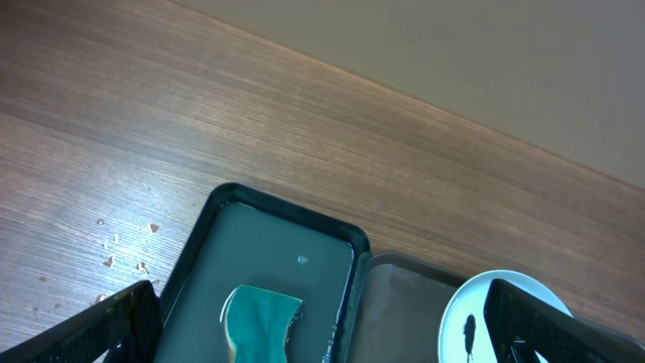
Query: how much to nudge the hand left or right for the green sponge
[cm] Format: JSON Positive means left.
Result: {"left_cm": 6.2}
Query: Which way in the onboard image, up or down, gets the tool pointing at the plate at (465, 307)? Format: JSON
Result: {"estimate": "down"}
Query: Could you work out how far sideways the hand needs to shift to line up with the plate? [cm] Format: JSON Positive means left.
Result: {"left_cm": -16.5}
